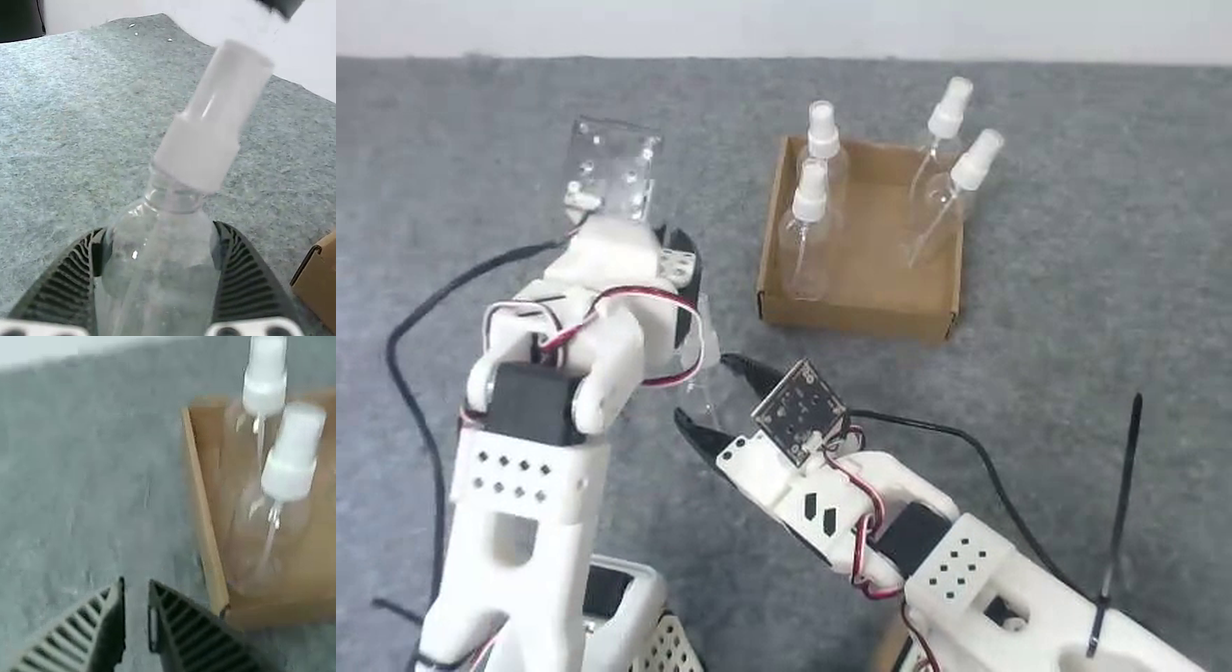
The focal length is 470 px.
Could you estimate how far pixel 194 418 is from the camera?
0.360 metres

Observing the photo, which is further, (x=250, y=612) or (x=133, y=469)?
(x=133, y=469)

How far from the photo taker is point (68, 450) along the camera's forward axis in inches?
15.01

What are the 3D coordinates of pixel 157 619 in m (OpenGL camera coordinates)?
(-0.003, -0.029, -0.117)

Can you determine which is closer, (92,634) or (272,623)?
(92,634)

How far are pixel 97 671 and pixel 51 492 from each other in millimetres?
274

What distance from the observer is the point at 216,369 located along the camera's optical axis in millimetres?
429

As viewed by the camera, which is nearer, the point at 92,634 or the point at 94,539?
the point at 92,634

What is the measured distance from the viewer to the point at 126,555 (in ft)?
1.075

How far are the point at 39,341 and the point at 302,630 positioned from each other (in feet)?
1.113

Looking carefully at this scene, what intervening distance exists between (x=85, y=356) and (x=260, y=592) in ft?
0.904

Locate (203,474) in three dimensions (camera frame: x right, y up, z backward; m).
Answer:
(0.028, 0.024, -0.369)

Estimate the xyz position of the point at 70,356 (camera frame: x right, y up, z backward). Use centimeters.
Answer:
(-9.1, 13.8, -44.9)

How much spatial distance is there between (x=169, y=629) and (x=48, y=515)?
0.257 meters

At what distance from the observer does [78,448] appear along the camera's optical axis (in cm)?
38.1

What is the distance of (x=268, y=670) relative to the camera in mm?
90

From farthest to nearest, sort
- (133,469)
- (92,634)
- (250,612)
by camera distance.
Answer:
(133,469) > (250,612) > (92,634)

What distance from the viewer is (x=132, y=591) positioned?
0.315 m

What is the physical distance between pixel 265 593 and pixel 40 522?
0.169 metres

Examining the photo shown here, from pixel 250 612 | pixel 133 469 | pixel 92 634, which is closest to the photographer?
pixel 92 634

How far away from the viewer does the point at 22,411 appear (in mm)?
408

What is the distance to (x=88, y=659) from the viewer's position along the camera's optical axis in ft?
0.312

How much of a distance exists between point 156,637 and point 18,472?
0.285m
